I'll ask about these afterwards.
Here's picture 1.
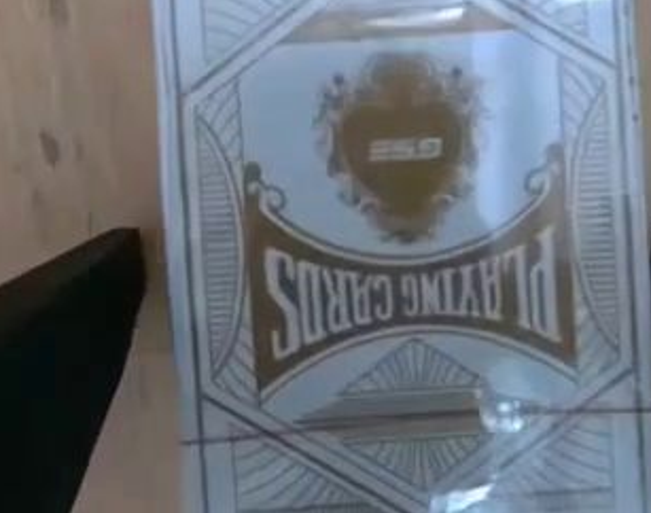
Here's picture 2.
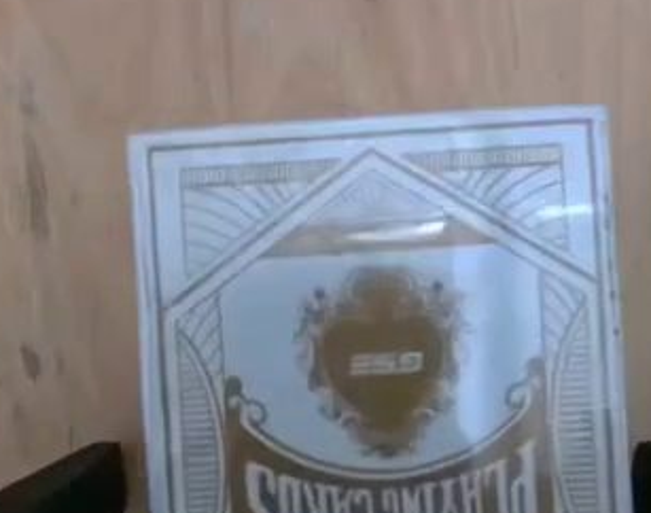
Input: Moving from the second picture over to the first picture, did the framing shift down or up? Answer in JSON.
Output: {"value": "down"}
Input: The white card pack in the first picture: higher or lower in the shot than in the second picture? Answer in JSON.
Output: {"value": "higher"}
